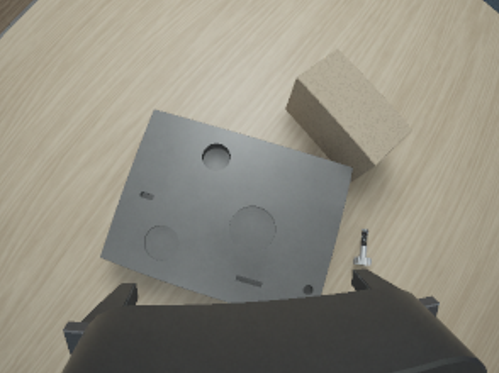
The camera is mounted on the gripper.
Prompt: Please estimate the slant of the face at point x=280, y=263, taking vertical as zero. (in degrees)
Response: 90 degrees

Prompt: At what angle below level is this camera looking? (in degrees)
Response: 78 degrees

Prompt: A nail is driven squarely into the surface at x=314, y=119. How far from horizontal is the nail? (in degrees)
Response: 0 degrees

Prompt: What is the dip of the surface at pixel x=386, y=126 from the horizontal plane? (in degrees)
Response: 0 degrees

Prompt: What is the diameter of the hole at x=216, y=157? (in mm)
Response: 27 mm

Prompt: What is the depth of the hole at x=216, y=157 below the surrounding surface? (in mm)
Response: 15 mm

